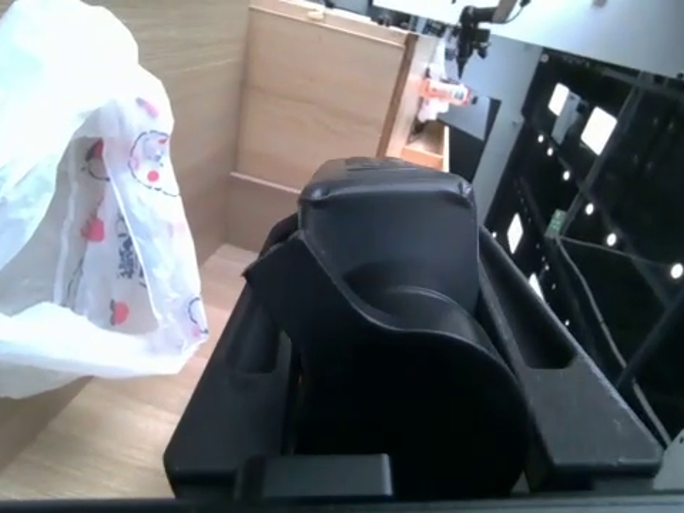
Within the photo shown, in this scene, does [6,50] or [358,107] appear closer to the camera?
[6,50]

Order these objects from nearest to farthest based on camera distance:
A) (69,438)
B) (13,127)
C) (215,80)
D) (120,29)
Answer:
1. (13,127)
2. (120,29)
3. (69,438)
4. (215,80)

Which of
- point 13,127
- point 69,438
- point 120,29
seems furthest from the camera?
point 69,438

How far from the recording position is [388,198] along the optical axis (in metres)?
0.087

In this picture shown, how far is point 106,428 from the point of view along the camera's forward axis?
51.4cm

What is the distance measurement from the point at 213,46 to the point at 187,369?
0.435m

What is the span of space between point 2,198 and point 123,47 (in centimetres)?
17.6

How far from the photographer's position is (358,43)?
28.30 inches

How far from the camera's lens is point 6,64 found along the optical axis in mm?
293

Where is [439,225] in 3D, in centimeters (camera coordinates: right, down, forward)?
(1.8, -0.6, 8.8)

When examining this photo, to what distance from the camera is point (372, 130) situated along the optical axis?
76.7cm

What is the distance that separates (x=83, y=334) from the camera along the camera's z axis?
1.450 feet

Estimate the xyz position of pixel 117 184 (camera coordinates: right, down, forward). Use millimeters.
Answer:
(-218, -70, 447)

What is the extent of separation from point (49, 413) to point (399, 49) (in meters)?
0.672

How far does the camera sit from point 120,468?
0.477 meters

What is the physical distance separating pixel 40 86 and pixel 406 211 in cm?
31.6

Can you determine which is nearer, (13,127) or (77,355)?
(13,127)

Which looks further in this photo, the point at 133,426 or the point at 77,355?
the point at 133,426

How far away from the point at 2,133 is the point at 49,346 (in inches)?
6.95

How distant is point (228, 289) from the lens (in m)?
0.773

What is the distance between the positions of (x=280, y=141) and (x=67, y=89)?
0.508m

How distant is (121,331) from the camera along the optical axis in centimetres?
49.9

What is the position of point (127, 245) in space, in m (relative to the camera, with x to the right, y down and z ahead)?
(-0.222, -0.011, 0.478)
